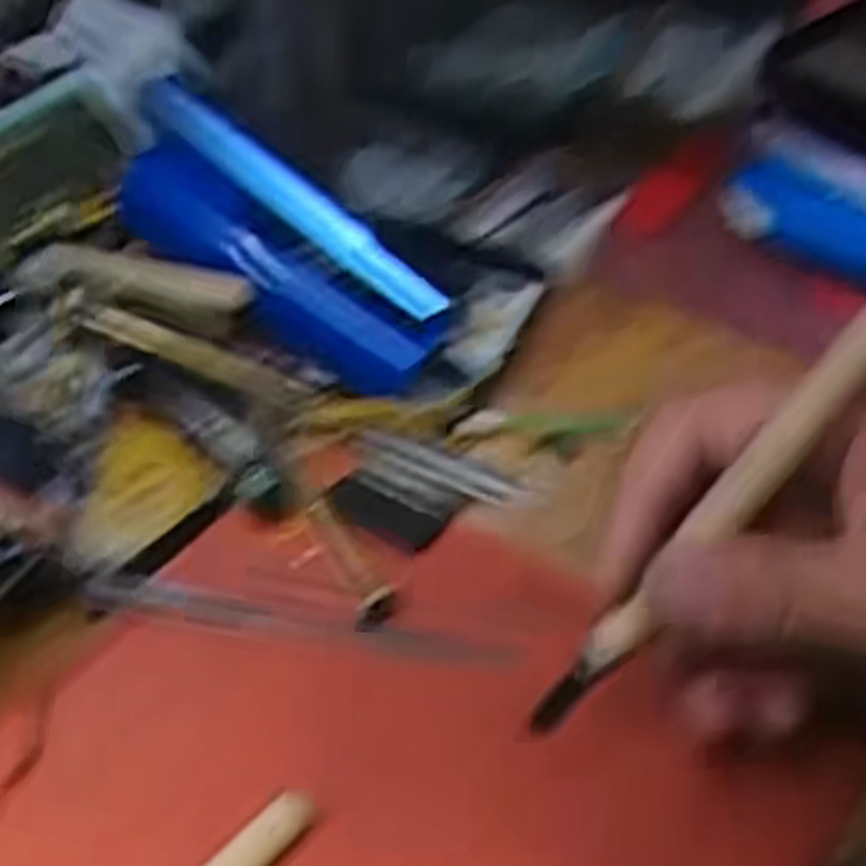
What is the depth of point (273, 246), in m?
0.43
